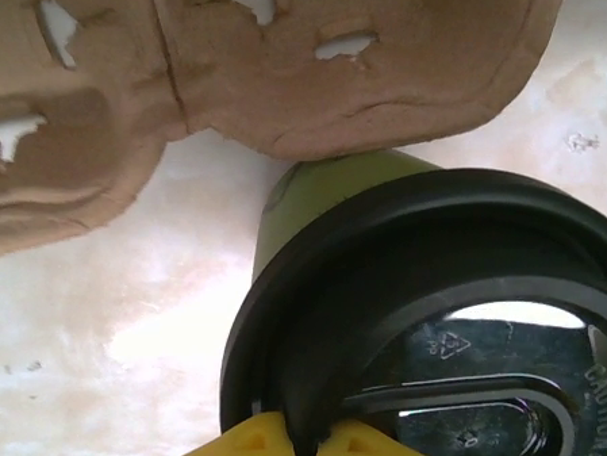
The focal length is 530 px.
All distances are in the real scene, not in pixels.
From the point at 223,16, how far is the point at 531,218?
0.372 feet

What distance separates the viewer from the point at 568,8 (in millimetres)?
196

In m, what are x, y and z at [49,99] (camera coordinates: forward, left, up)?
(0.170, 0.081, 0.041)

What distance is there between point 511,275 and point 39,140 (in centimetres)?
14.5

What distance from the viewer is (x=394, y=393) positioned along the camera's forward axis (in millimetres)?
85

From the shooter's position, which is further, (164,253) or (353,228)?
(164,253)

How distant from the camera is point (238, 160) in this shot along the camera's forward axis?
7.50 inches

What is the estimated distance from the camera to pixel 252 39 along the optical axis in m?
0.173

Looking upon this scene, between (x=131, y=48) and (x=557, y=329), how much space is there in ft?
0.416

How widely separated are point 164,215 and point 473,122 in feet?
0.357

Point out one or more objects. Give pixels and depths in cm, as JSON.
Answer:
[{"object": "round black plastic lid", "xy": [325, 290], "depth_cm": 8.7}]

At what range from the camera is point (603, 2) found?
0.198m

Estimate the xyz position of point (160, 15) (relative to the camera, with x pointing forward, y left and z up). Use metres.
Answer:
(0.139, 0.037, 0.055)

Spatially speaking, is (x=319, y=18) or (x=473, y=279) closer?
(x=473, y=279)

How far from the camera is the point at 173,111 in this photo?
0.148m

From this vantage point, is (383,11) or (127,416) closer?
(383,11)

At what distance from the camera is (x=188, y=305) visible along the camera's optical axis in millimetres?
204

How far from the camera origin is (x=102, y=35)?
0.157 m
